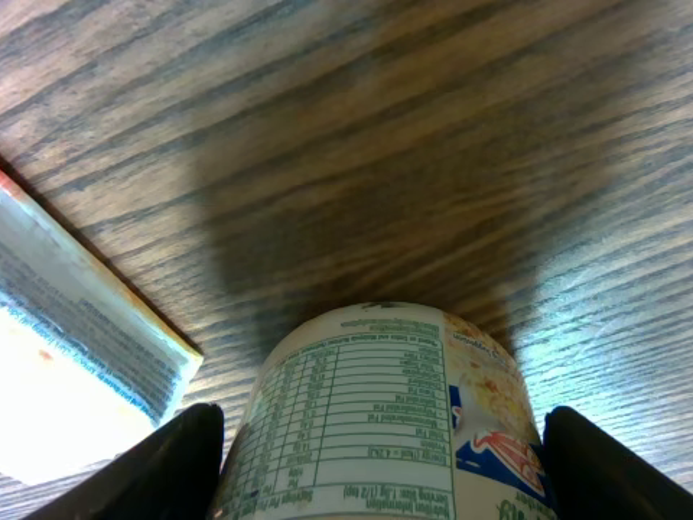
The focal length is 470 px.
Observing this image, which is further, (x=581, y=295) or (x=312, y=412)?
(x=581, y=295)

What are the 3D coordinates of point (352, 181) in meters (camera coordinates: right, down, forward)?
(0.002, -0.015, 0.092)

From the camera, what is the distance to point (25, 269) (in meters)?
0.096

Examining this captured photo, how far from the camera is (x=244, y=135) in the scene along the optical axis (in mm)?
90

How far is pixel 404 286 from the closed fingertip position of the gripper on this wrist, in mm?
30

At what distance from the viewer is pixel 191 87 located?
8.6cm

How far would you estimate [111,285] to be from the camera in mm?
111

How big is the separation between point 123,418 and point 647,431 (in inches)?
5.13

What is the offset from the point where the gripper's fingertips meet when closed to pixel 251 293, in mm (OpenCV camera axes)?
(-30, -27, 17)

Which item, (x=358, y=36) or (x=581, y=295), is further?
(x=581, y=295)

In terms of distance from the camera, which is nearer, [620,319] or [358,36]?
[358,36]

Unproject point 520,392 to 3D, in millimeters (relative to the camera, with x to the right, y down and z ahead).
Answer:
(36, 28, 95)

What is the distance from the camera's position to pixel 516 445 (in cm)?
7.7

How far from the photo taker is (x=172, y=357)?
117 millimetres

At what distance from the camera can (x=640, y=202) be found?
0.085 meters

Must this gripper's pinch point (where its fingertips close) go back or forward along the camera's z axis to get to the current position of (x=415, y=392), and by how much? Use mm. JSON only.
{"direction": "back", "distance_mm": 17}

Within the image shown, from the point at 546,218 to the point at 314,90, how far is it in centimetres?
5.1

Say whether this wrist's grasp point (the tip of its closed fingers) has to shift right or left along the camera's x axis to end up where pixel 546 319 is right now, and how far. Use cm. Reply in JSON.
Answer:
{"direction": "right", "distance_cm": 3.8}

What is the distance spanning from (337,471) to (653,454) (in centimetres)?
10.7

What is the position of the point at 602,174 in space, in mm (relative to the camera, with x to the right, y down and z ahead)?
(48, -16, 83)

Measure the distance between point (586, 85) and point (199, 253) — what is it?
8.4 cm

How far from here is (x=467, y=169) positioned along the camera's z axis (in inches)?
3.41

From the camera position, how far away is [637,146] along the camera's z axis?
0.079m

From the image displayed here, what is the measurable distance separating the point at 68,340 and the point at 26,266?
16mm

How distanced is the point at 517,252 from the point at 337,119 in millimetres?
45
